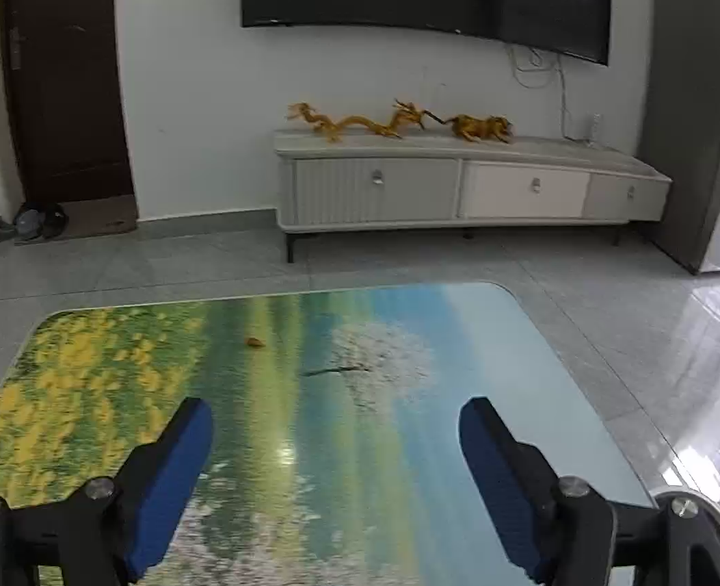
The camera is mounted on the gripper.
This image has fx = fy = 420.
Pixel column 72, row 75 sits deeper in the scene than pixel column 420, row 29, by 0.30 m.
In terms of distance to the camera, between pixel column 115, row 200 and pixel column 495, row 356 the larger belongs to pixel column 115, row 200.
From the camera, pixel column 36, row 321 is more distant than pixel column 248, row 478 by 0.85 m.
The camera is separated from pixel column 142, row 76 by 1.27 m.
